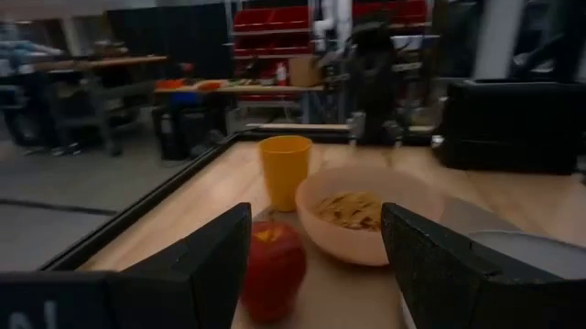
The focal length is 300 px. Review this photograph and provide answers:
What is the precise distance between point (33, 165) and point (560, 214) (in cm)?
439.8

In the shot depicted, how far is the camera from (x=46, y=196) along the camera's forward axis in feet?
8.41

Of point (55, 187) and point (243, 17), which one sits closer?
point (55, 187)

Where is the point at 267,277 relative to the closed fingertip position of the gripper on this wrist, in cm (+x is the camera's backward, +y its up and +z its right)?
(-13.2, -7.1, -3.2)

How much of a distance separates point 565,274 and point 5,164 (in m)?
4.71

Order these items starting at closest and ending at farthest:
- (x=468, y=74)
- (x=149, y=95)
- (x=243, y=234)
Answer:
(x=243, y=234)
(x=149, y=95)
(x=468, y=74)

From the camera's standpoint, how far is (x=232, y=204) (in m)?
0.49

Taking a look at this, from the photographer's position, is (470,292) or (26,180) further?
(26,180)

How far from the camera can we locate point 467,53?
4983 mm

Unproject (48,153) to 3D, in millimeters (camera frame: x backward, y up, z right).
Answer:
(-3687, 182, -3108)

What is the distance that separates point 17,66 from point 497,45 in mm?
6729

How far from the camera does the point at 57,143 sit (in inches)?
144.52

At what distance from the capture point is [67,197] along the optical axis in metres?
2.55

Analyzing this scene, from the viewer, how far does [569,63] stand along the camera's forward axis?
0.59 meters

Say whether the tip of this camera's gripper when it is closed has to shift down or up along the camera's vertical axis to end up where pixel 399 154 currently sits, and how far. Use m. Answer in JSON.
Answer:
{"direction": "up", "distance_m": 0.048}

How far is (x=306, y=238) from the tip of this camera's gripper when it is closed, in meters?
0.29

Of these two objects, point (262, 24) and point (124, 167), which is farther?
point (262, 24)

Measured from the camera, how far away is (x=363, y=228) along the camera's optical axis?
1.125 feet

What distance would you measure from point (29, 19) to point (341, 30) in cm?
441.8

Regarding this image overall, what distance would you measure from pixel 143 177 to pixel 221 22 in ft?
9.82

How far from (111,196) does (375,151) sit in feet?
8.43

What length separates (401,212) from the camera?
0.310 feet

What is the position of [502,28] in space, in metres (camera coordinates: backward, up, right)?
(-4.730, 2.243, 3.341)

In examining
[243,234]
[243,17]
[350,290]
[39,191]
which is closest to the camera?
[243,234]

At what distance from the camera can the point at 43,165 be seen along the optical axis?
3.29m

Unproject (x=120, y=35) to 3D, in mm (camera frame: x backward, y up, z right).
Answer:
(-4732, 2138, -2818)

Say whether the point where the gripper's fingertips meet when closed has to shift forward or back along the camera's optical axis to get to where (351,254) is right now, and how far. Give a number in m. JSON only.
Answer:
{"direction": "forward", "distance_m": 0.201}
